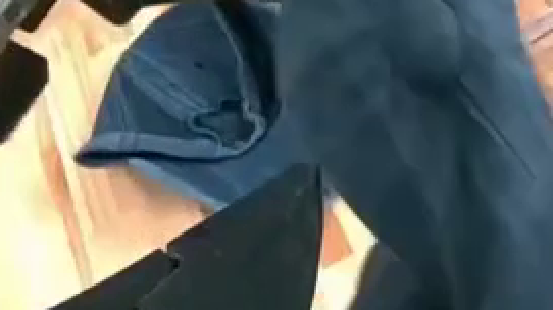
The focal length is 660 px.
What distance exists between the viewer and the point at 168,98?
1.821ft

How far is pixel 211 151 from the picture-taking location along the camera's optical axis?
0.52 metres

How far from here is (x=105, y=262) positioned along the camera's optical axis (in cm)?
54.4

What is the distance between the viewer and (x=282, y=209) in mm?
89

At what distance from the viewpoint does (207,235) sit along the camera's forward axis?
3.26 inches

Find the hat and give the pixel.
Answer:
(425, 94)

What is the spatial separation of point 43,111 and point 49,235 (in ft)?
0.37

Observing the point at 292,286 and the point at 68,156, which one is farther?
the point at 68,156

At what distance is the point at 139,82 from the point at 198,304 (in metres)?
0.51

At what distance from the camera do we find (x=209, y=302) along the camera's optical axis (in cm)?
6.9

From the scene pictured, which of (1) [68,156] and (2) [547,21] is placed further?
(1) [68,156]

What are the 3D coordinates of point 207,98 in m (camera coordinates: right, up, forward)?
(-0.052, 0.046, 0.551)

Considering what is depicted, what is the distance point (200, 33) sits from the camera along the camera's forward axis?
1.822ft

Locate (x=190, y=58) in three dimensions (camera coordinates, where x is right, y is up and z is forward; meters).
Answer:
(-0.066, 0.080, 0.561)

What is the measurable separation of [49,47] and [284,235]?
0.60 meters

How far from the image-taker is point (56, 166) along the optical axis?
0.59 metres

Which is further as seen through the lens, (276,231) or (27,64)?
(27,64)

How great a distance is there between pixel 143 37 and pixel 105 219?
14.7 cm
